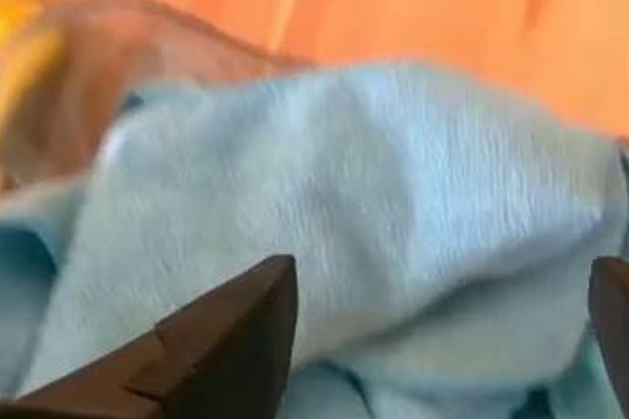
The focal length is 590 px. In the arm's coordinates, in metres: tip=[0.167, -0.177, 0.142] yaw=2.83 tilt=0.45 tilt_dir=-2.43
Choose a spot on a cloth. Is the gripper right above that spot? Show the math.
Cloth: at (448, 204)
Where the gripper would land: (395, 264)
Error right in the picture ~ 0.014 m
Error up in the picture ~ 0.015 m
Picture right, in the arm's axes = (cos(yaw), sin(yaw)) = (cos(2.83), sin(2.83)) = (-0.952, 0.307)
Picture up, in the arm's axes = (-sin(yaw), cos(yaw)) = (-0.307, -0.952)
Move = error right * picture right + error up * picture up = 0.014 * (-0.952, 0.307) + 0.015 * (-0.307, -0.952) = (-0.018, -0.010) m
Target = tip + move = (0.167, -0.177) + (-0.018, -0.010) = (0.149, -0.187) m
Distance to move = sqrt((-0.018)**2 + (-0.010)**2) = 0.021 m
Lined up (within 0.02 m)? 0.021 >= 0.02, so no
